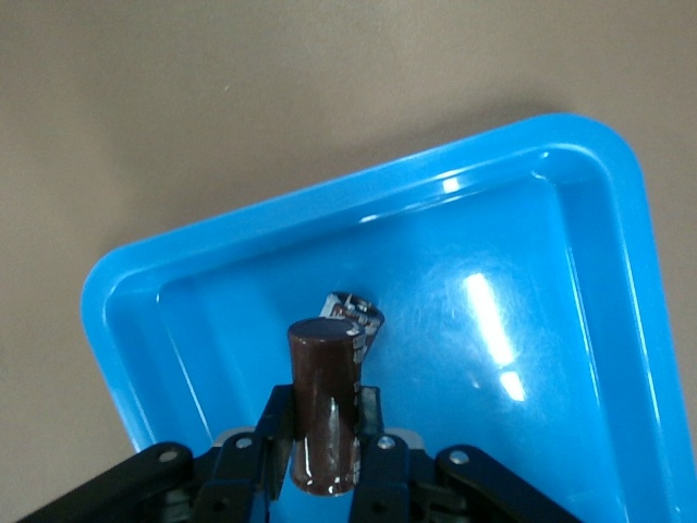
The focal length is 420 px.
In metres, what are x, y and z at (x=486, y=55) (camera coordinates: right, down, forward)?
(0.062, -0.098, 0.194)

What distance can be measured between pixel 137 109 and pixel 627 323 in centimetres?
25.5

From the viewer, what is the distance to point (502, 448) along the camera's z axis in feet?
0.75

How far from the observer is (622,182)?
170 mm

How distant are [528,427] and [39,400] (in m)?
0.28

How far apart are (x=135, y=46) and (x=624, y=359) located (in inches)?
10.95

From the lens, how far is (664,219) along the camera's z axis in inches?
7.91

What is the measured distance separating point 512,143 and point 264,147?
116 mm

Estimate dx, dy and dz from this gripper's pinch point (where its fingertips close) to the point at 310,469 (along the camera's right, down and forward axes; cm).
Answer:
(-0.4, 1.0, -1.5)

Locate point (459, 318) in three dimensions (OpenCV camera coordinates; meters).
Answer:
(0.055, 0.027, 0.216)

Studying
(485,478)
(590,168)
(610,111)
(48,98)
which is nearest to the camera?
(485,478)

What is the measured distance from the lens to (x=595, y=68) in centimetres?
19.1

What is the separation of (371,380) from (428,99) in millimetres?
145

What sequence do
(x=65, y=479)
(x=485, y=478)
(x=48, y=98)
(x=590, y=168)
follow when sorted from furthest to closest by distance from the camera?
(x=65, y=479)
(x=48, y=98)
(x=590, y=168)
(x=485, y=478)

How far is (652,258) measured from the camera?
0.17 meters

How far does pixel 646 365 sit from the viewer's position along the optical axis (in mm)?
184

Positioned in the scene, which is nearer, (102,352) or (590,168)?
(590,168)

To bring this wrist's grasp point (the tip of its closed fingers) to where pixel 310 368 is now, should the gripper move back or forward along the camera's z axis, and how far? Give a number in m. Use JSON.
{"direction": "back", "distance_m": 0.018}

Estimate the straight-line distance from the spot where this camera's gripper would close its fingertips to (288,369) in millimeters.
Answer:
70

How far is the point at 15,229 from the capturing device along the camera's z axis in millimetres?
231

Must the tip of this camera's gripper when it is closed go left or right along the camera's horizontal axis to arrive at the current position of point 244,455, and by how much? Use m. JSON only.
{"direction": "left", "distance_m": 0.018}

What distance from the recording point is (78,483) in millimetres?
260

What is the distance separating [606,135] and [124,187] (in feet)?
0.75

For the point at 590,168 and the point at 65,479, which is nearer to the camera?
the point at 590,168

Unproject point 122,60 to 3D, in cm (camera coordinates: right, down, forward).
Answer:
(-11.4, -10.2, 20.8)

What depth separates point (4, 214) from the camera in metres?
0.23
